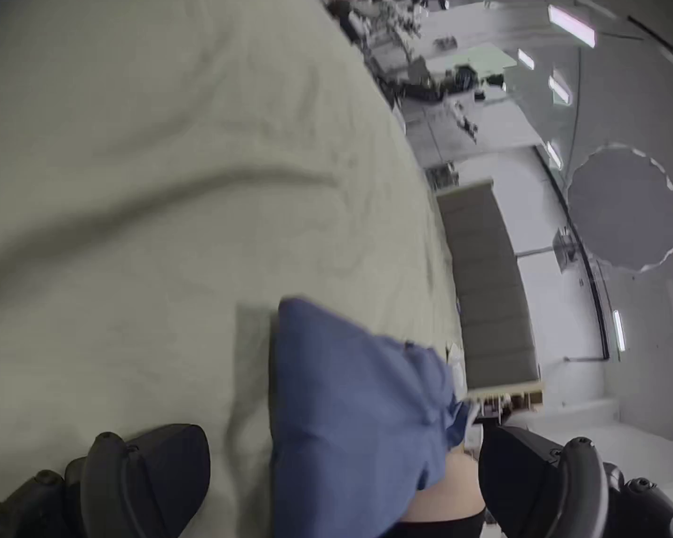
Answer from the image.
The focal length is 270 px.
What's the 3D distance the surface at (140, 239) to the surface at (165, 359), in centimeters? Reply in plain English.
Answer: A straight line from the surface at (140, 239) to the surface at (165, 359) would be 4.4 cm long.
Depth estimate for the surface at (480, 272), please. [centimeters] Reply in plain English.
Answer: Measured from the camera, the surface at (480, 272) is 122.2 cm away.
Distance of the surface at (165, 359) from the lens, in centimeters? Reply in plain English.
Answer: Looking through the camera, the surface at (165, 359) is about 7.6 cm away.
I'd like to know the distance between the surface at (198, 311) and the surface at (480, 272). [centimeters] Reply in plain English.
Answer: Measured point to point, the surface at (198, 311) and the surface at (480, 272) are 136.8 cm apart.
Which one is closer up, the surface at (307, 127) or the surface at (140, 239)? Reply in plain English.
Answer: Checking the surface at (307, 127) against the surface at (140, 239), the one with less depth is the surface at (140, 239).
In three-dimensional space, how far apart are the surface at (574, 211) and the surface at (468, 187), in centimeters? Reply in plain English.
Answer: The surface at (574, 211) and the surface at (468, 187) sit about 78.0 cm from each other.
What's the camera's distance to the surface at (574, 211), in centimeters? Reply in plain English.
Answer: The distance between the lens and the surface at (574, 211) is 127.1 cm.
